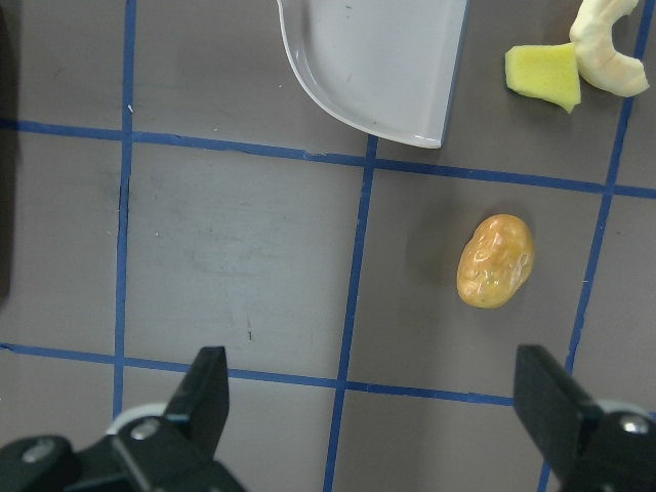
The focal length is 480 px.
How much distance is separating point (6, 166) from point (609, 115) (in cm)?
59.3

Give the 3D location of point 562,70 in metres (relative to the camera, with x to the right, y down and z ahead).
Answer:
(0.200, -0.154, 0.425)

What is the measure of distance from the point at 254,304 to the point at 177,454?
0.416m

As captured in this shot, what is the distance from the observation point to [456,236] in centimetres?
48.5

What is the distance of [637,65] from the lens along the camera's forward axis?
0.427 m

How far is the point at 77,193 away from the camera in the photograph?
1.572 ft

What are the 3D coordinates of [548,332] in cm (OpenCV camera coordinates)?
(22.3, 9.3, 50.3)

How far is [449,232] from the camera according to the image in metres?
0.484

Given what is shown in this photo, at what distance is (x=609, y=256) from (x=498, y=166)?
14.9cm

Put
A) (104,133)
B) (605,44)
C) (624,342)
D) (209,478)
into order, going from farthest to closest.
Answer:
(624,342) → (104,133) → (605,44) → (209,478)

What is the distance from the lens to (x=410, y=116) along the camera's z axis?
0.461 metres

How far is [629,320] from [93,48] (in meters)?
0.600

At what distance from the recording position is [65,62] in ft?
1.494

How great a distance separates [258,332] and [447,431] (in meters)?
0.233

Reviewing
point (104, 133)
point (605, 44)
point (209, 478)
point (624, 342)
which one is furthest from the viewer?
point (624, 342)

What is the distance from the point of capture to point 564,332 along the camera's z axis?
1.651 feet

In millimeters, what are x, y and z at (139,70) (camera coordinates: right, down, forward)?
(-187, -166, 456)

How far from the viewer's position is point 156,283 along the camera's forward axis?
0.497 m

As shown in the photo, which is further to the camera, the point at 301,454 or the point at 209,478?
the point at 301,454

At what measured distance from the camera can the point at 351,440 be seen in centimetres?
52.9

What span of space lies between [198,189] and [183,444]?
1.352ft

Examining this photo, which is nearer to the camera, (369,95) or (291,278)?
(369,95)

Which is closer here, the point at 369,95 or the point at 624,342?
the point at 369,95
